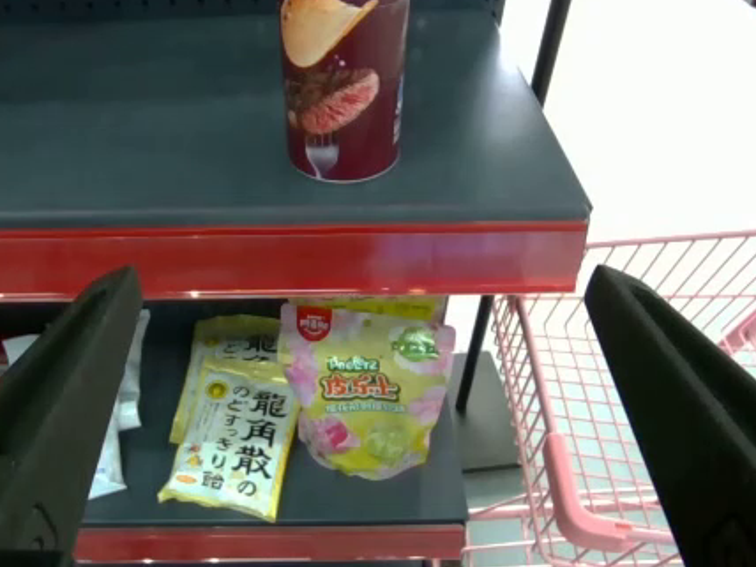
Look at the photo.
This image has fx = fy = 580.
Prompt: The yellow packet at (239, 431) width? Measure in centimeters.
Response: around 11.7 cm

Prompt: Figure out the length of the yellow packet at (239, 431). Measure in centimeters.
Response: around 17.7 cm

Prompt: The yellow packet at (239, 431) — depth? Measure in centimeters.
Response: around 66.5 cm

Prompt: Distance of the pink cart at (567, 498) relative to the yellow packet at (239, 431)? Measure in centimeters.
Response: around 36.8 cm

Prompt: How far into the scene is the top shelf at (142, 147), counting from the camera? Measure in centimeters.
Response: around 35.9 cm

